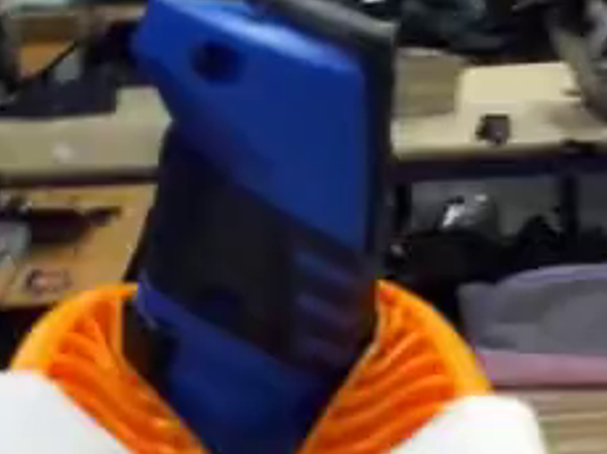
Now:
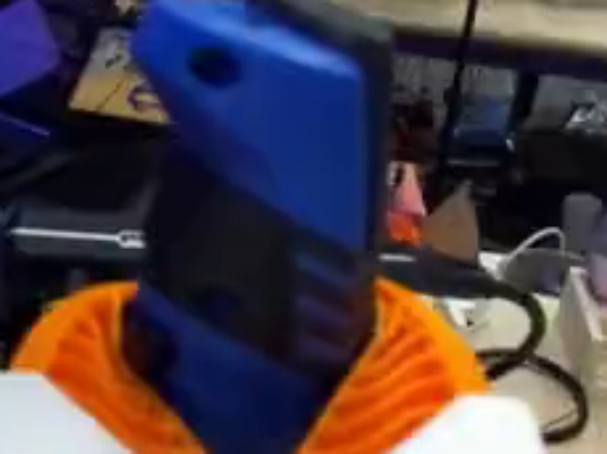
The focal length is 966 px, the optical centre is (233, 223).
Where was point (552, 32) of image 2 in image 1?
[409, 142]
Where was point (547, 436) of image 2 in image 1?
out of view
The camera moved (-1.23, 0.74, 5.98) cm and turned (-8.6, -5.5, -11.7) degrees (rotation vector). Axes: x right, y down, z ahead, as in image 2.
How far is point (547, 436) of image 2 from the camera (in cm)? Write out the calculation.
Same point in image 1: out of view, so can't triangulate
Estimated depth ≈ 69.9 cm
